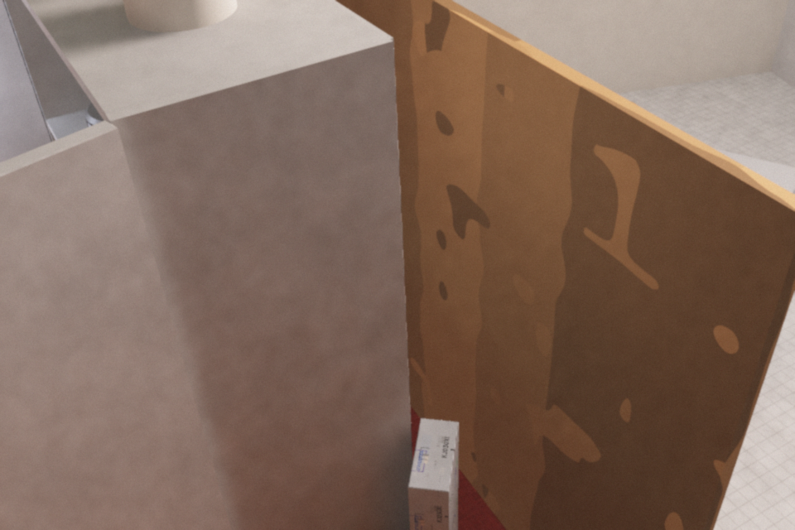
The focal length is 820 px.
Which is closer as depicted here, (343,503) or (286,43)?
(286,43)

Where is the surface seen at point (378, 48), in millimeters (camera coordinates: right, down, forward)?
(-13, -150, 570)

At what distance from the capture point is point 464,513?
964 millimetres

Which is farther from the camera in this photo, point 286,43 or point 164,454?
point 164,454

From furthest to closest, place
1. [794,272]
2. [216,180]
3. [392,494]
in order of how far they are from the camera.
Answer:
[392,494] > [794,272] > [216,180]

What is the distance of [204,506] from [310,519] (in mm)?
145

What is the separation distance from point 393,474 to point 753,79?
351.2cm

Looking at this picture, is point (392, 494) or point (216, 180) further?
point (392, 494)

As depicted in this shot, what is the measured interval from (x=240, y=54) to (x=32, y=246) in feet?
0.624

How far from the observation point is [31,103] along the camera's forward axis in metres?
0.911

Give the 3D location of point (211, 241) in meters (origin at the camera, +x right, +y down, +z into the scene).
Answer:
(-0.131, -0.017, 0.581)

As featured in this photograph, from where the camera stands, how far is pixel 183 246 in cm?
57.1

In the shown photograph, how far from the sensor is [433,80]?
45.59 inches

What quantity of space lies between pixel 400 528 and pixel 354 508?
9.4 centimetres

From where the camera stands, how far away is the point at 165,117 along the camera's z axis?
0.514 metres

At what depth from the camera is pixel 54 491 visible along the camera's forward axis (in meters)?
0.579

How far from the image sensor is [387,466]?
0.840m

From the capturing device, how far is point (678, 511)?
97.9cm

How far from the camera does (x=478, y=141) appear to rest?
1104 mm

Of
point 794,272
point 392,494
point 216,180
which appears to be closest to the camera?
point 216,180

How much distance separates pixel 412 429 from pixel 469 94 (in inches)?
17.49

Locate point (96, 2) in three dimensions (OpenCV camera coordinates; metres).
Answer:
(-0.241, -0.210, 0.657)

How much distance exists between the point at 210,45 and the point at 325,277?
0.196m
